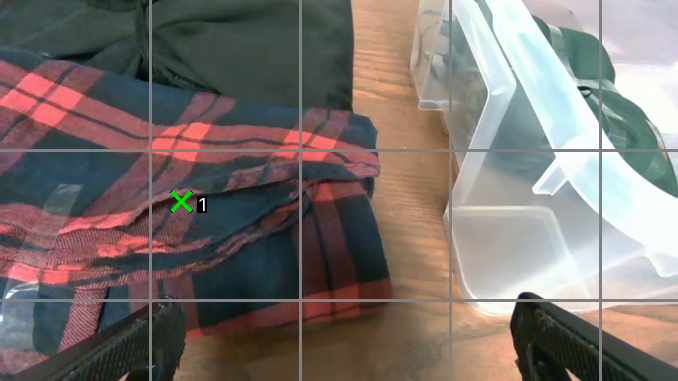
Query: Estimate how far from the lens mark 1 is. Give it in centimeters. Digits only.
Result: 18.0
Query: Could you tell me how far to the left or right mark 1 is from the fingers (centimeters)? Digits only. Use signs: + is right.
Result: -8.3
